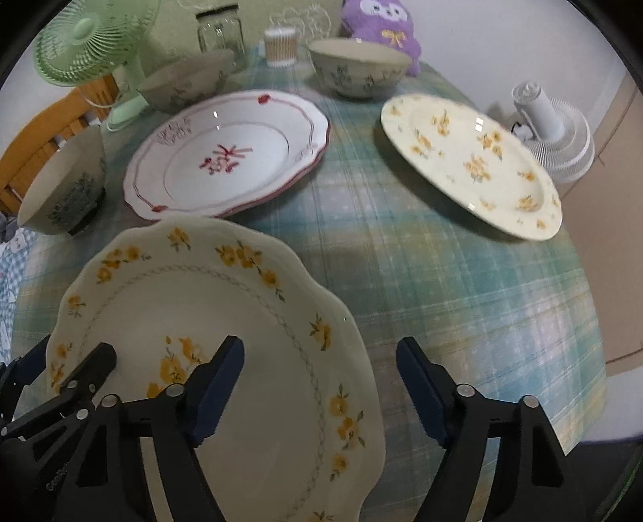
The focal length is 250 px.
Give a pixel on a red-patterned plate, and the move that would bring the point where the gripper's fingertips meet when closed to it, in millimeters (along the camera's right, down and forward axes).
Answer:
[228, 152], offset (-82, -145, 61)

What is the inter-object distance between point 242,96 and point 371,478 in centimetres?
31.0

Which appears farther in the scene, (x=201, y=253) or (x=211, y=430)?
(x=201, y=253)

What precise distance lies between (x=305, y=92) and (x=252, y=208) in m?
0.206

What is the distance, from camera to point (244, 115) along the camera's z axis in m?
0.202

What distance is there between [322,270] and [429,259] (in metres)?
0.075

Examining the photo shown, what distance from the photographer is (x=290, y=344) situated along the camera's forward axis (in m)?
0.117

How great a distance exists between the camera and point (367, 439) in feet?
0.279

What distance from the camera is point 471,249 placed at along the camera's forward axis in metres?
0.163

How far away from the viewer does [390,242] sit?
0.532 ft

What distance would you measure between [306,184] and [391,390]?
15.5 centimetres

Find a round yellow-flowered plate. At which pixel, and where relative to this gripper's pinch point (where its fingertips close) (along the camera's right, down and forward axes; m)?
(470, 160), offset (0.155, -0.156, 0.073)

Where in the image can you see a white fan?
[554,136]

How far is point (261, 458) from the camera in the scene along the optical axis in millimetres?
99

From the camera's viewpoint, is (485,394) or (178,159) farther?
(178,159)

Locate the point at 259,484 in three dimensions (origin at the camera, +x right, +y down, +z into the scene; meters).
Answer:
(-0.031, 0.108, 0.091)

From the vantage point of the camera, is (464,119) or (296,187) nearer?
(296,187)

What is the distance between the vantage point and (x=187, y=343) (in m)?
0.123

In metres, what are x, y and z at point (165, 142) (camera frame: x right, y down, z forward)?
(-0.148, -0.128, 0.178)

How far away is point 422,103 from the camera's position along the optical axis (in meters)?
0.205
